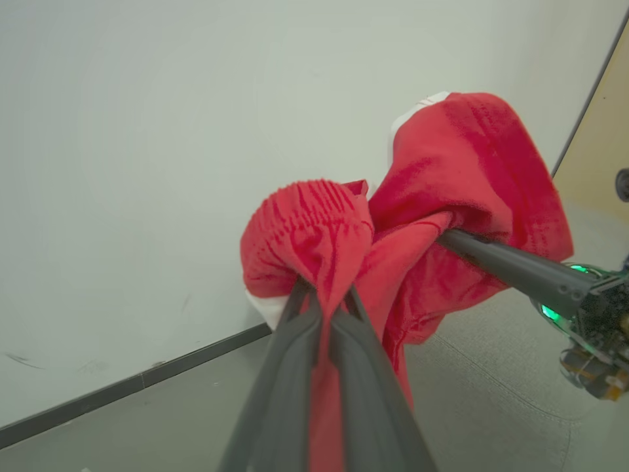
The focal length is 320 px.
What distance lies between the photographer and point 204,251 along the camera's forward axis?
56.3cm

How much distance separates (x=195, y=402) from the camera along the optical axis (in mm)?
627

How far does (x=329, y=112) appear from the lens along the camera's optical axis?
56.5 centimetres

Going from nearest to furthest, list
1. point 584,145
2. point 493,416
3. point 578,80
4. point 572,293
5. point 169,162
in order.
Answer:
point 572,293 < point 493,416 < point 169,162 < point 578,80 < point 584,145

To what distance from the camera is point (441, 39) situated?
24.65 inches

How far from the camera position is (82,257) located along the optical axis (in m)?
0.45

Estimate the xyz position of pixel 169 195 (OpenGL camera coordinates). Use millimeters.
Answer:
(-212, 59, -475)

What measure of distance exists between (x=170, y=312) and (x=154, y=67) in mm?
401

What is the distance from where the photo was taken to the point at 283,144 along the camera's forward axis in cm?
54.6

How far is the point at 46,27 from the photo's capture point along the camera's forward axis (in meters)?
0.31

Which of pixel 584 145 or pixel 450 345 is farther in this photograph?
pixel 584 145

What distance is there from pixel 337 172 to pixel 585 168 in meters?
1.38

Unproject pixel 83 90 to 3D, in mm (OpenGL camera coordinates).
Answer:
(-258, 163, -354)

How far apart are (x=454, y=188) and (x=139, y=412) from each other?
26.36 inches

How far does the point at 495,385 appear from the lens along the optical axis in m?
0.37

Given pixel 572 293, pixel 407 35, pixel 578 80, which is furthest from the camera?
pixel 578 80

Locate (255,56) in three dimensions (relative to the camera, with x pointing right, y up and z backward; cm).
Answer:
(-8.3, 25.2, -44.3)

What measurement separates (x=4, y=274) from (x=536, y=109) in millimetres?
1397

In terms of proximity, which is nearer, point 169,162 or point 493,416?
point 493,416

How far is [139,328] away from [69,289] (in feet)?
0.46

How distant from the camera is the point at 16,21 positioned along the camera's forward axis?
11.54 inches

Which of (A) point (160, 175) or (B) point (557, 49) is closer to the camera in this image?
(A) point (160, 175)

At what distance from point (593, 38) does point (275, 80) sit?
1350 mm
